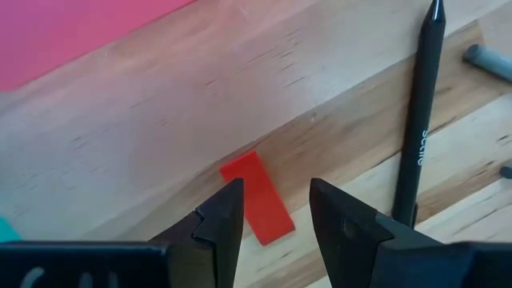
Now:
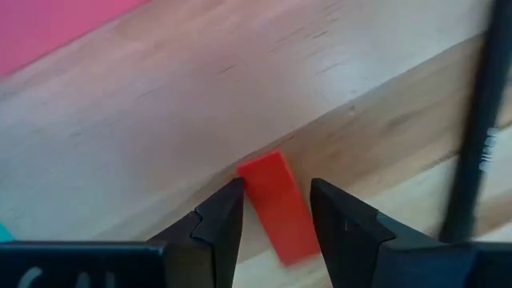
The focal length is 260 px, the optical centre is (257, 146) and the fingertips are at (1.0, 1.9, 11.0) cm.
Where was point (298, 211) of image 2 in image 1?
[273, 202]
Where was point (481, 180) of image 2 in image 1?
[419, 173]
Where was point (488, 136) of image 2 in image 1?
[423, 137]
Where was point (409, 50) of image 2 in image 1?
[358, 68]
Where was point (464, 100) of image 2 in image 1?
[402, 108]
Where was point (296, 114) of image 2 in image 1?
[269, 120]
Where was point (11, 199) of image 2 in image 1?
[15, 198]
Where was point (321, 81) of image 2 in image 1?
[289, 92]
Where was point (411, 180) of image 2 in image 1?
[364, 174]
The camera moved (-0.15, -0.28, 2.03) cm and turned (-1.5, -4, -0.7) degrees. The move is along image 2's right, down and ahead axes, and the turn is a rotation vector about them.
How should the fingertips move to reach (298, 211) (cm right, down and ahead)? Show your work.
In image 1: (273, 202)
Lens distortion: small
Corrected for the turn = (273, 202) rotated by (1.5, 4, 0.7) degrees = (291, 196)
Shift in y = 196 - 211 = -15 px
Pixels from centre = 196 - 146 = 50 px
Depth = (focal length * move down - pixels from centre * move ahead) / shift = (260 * (-0.28) - 50 * 2.03) / (-15) = (-72.8 - 101.5) / (-15) = -174.3 / (-15) = 11.6 cm
Right of the camera = (x - centre x) * depth / focal length = (298 - 257) * 11.6 / 260 = 1.8 cm
Down from the camera = (y - centre y) * depth / focal length = (211 - 146) * 11.6 / 260 = 2.9 cm
From the fingertips = (right, down, depth) - fingertips = (1.8, 2.9, 11.6) - (1.0, 1.9, 11.0) = (0.8, 1.0, 0.6) cm
Between the fingers? maybe
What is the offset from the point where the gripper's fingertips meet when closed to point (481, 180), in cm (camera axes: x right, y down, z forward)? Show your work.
In image 1: (419, 173)
Lens distortion: small
Corrected for the turn = (419, 173) rotated by (1.5, 4, 0.7) degrees = (445, 169)
Shift in x = 445 - 481 = -36 px
Pixels from centre = 445 - 257 = 188 px
Depth = (focal length * move right - pixels from centre * move ahead) / shift = (260 * (-0.15) - 188 * 2.03) / (-36) = (-39 - 381.64) / (-36) = -420.64 / (-36) = 11.7 cm
Right of the camera = (x - centre x) * depth / focal length = (481 - 257) * 11.7 / 260 = 10.1 cm
Down from the camera = (y - centre y) * depth / focal length = (180 - 146) * 11.7 / 260 = 1.5 cm
From the fingertips = (right, down, depth) - fingertips = (10.1, 1.5, 11.7) - (1.0, 1.9, 11.0) = (9.1, -0.4, 0.7) cm
Between the fingers? no
